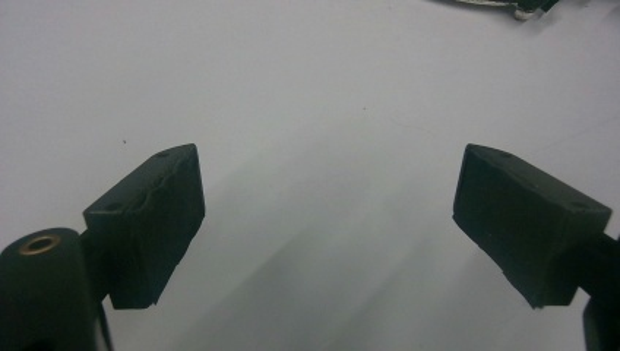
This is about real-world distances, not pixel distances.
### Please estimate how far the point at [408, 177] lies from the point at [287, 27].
13.3cm

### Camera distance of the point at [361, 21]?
21.2cm

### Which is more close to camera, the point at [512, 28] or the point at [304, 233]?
the point at [304, 233]

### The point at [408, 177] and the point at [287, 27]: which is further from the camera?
the point at [287, 27]

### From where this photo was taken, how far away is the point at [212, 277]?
11.9cm

